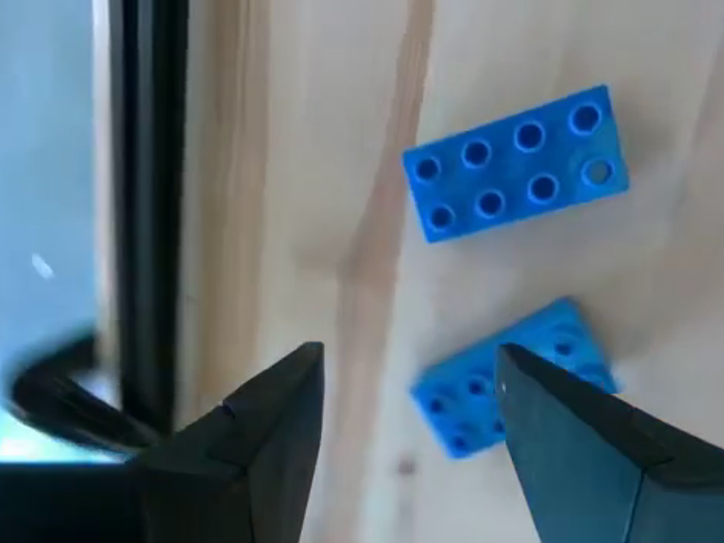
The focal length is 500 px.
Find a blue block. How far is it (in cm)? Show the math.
Pixel: (535, 162)
Endpoints: (413, 198), (616, 136)
Size in the image = sqrt((616 - 413)^2 + (198 - 136)^2) = 212 px
Actual size: about 6.2 cm
Depth = focal length * actual size / size in the image = 500 * 6.2 / 212 = 14.6 cm
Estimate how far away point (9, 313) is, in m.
0.254
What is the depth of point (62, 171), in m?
0.225
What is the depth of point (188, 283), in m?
0.216
